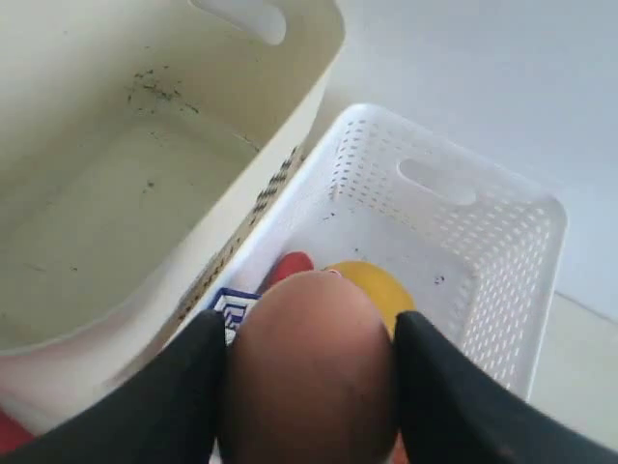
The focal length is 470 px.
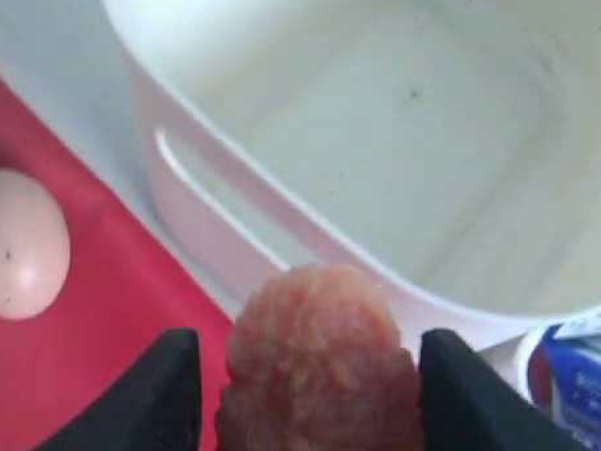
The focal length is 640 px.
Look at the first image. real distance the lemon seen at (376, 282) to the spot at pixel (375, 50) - 5.4in
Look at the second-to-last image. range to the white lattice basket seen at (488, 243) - 12.6in
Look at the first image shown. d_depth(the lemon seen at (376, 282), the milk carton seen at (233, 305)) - 2.4in
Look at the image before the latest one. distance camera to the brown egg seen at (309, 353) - 3.7in
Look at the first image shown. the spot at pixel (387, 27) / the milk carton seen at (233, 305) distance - 6.9in
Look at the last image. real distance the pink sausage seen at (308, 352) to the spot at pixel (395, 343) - 0.6in
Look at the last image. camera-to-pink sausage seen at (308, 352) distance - 4.2in
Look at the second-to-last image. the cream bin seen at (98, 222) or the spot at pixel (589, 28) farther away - the cream bin seen at (98, 222)
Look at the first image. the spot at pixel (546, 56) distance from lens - 9.4in
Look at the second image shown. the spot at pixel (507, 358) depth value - 8.3in
